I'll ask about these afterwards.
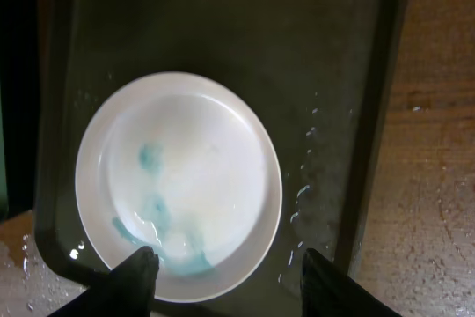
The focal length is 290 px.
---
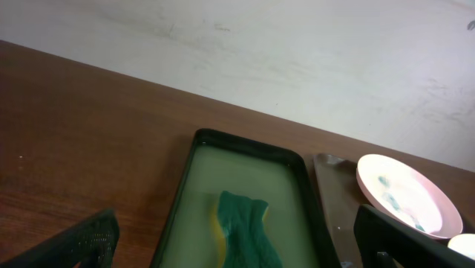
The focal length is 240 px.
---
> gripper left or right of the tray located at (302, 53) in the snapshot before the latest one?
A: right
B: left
B
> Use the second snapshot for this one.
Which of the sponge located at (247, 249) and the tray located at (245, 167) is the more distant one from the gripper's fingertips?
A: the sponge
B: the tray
B
